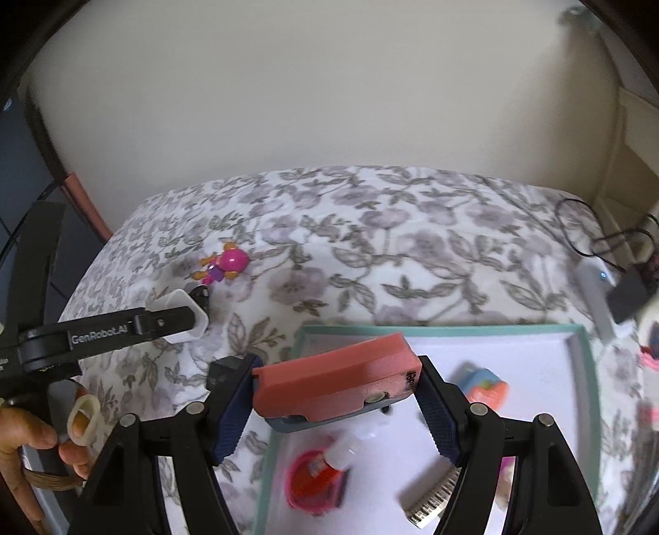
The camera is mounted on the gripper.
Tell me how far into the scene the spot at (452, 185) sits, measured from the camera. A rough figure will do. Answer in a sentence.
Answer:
Measured from the camera, the spot at (452, 185) is 36 cm away.
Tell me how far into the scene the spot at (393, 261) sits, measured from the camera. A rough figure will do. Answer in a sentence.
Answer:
Measured from the camera, the spot at (393, 261) is 28 cm away.
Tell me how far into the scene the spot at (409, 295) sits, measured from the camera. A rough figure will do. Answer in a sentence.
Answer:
Measured from the camera, the spot at (409, 295) is 26 cm away.
